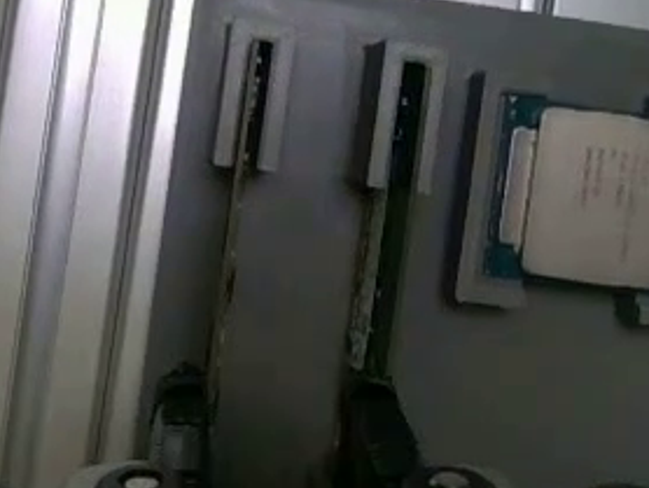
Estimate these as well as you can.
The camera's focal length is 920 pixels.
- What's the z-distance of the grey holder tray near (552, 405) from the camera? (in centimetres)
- 25.4 centimetres
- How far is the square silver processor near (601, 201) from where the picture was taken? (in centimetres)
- 23.5 centimetres
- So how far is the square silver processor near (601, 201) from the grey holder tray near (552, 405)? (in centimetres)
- 5.6 centimetres
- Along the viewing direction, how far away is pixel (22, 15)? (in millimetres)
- 228 millimetres
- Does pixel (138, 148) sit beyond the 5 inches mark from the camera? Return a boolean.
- true
